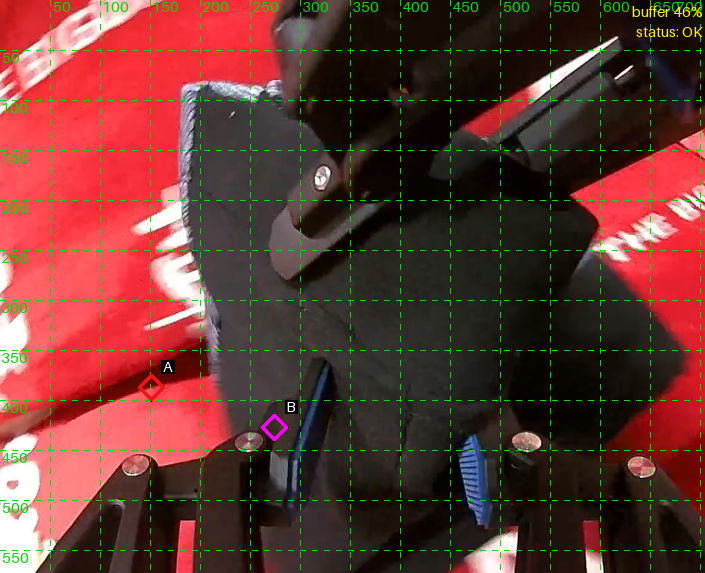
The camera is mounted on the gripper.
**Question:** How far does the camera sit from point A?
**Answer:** 33.2 centimeters

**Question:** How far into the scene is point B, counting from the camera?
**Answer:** 8.8 centimeters

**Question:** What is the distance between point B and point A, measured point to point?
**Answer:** 30.9 centimeters

